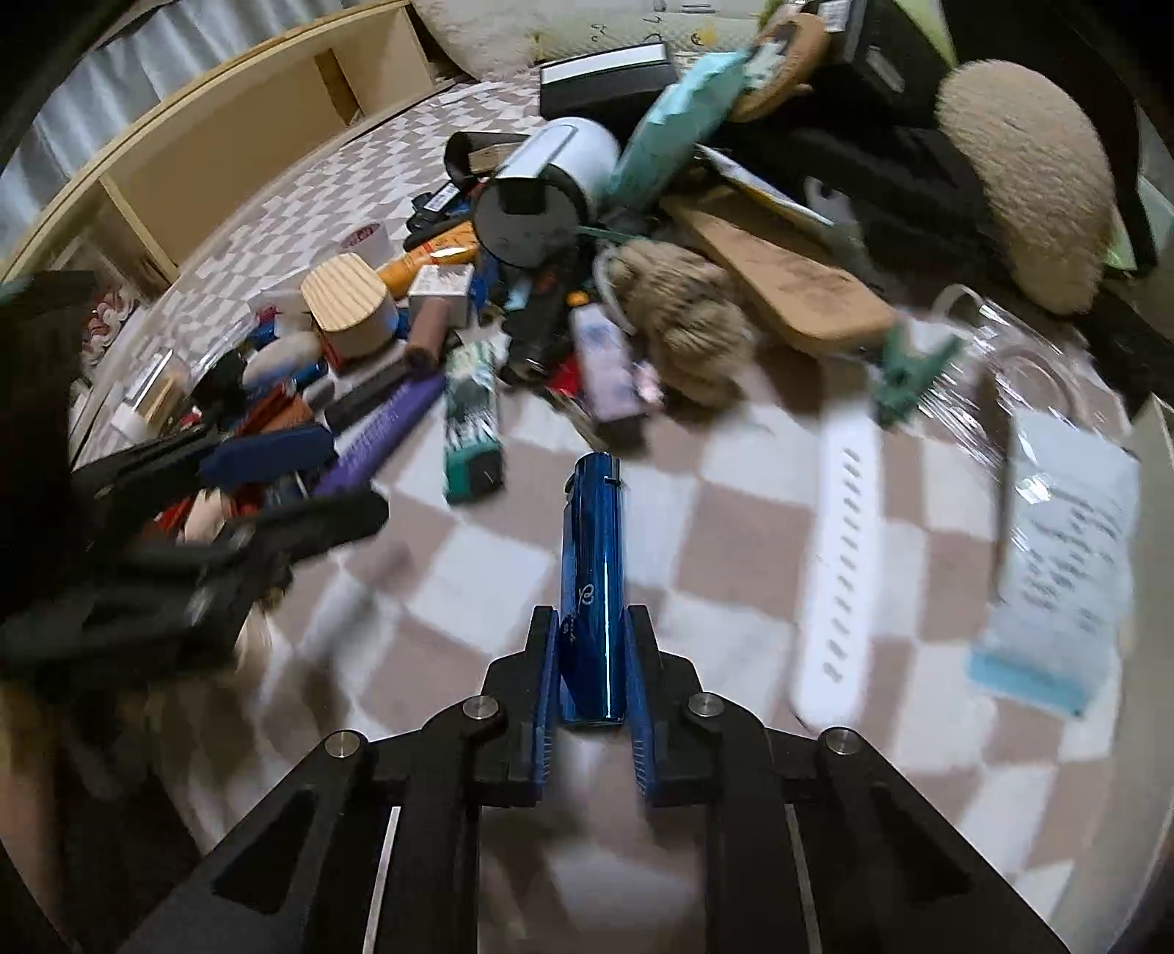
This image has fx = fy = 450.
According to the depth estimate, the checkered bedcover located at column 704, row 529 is 13.5 cm from the camera.
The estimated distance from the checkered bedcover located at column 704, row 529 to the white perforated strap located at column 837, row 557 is 4.2 cm.
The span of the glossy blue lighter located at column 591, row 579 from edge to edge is 1.7 cm.
